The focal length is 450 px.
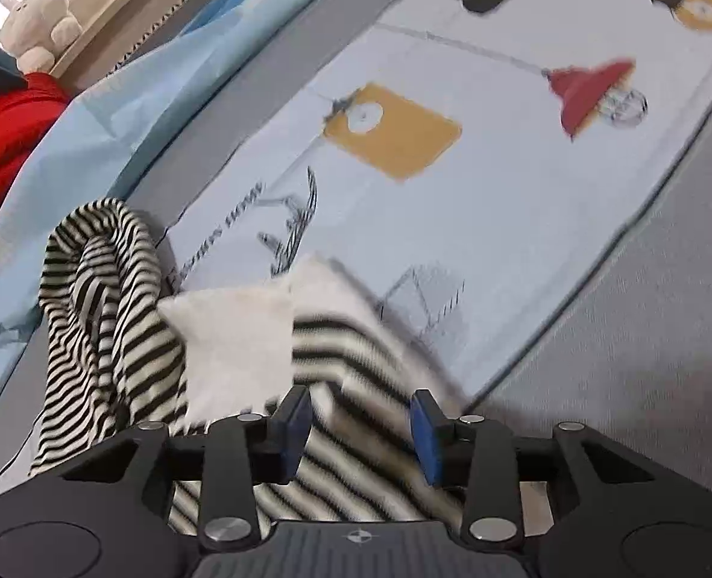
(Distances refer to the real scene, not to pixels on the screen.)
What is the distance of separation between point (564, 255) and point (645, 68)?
5.58 inches

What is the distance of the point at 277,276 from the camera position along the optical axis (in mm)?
307

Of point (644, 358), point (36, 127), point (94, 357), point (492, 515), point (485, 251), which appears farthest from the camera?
point (36, 127)

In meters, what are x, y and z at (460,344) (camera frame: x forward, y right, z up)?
(0.220, 0.052, -0.028)

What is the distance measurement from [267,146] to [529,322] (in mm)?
282

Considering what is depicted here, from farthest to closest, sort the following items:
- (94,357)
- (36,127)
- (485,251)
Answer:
(36,127), (94,357), (485,251)

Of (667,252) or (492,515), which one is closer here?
(492,515)

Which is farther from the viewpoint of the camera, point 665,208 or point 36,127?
point 36,127

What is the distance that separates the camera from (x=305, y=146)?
352 millimetres

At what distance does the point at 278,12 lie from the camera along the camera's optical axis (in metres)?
0.49

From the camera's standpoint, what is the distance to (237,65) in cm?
49.2

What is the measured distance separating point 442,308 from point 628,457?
16.5 cm

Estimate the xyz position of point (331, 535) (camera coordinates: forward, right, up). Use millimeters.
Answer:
(56, -4, -34)

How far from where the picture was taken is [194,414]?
0.29 metres

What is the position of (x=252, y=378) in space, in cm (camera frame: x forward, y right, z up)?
(27.6, -6.6, -5.7)

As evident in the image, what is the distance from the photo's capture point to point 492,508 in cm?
6.0

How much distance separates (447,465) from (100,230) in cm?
48.6

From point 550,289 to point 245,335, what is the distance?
19.4 centimetres

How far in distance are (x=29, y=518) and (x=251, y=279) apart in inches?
11.11

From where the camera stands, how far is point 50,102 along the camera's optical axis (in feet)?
2.21

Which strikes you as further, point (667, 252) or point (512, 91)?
point (512, 91)

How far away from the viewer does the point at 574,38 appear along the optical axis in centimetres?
24.7

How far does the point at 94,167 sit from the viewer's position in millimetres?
491
